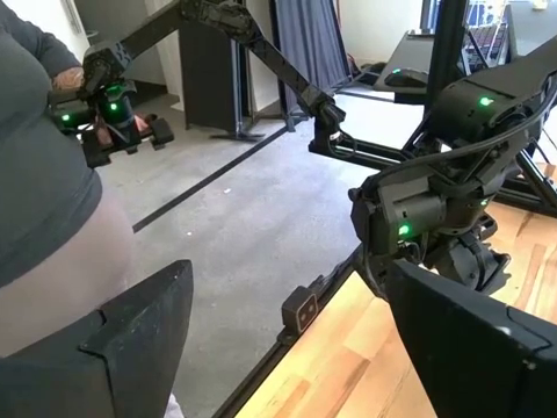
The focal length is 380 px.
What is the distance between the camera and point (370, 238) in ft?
1.178

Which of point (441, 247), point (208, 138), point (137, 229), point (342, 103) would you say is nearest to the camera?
point (441, 247)

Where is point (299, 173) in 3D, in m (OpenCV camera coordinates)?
(0.137, -0.230, 2.461)

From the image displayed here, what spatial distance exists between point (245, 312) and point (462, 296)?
1578 mm

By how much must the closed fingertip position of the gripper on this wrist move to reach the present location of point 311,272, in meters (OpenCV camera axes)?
(0.146, 0.274, 1.643)

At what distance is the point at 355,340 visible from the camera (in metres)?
0.507

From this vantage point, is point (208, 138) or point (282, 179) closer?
point (282, 179)

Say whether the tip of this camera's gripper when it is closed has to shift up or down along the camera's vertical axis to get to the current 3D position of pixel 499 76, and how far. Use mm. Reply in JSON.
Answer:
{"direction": "up", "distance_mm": 130}

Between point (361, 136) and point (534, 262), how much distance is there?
2.281m

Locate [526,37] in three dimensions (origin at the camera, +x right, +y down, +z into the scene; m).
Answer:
(0.643, -0.445, 0.998)

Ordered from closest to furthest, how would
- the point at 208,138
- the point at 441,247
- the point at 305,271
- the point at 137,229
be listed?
the point at 441,247 → the point at 305,271 → the point at 137,229 → the point at 208,138

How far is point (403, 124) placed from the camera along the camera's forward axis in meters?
2.863

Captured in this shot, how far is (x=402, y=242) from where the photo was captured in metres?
0.349

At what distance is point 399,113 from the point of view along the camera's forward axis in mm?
3018

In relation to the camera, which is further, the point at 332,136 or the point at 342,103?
the point at 342,103

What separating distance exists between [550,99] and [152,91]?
4.270 metres

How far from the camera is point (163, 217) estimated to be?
218.7cm

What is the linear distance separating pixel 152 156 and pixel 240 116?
75.1cm

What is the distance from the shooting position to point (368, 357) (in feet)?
1.598

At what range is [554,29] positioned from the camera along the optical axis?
102.0 centimetres

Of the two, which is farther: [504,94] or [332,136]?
[332,136]

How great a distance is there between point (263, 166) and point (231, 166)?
0.749 ft

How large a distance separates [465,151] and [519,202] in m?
0.490

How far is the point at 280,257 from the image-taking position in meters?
1.849

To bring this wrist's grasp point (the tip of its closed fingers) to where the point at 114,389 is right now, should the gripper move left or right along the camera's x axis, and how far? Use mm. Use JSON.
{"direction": "left", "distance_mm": 32}

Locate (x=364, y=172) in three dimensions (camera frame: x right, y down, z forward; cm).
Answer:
(54.2, -23.1, 240.0)

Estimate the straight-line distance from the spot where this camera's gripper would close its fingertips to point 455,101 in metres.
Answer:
0.277
